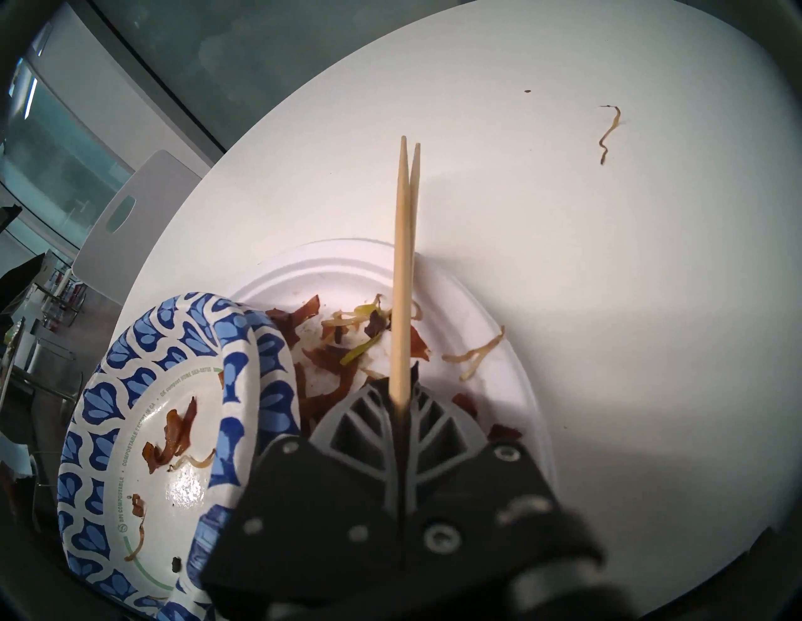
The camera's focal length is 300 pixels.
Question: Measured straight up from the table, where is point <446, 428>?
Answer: It's 4 cm up.

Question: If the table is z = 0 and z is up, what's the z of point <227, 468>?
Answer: It's 7 cm up.

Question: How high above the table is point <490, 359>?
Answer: It's 3 cm up.

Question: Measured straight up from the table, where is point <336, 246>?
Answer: Its height is 3 cm.

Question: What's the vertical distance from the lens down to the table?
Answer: The camera is at 14 cm.

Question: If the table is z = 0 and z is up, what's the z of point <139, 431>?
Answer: It's 3 cm up.

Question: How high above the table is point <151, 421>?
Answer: It's 3 cm up.

